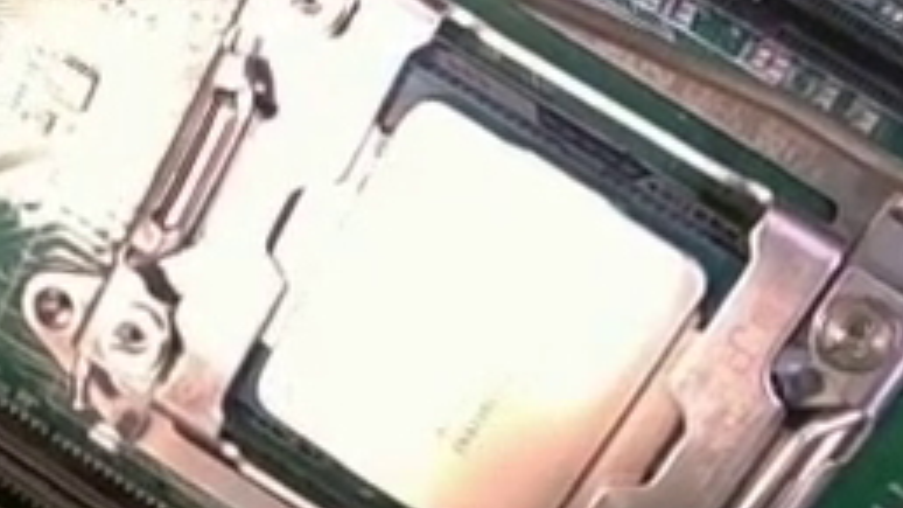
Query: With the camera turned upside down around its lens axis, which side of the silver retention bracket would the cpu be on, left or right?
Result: Right.
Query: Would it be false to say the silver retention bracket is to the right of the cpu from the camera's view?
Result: No.
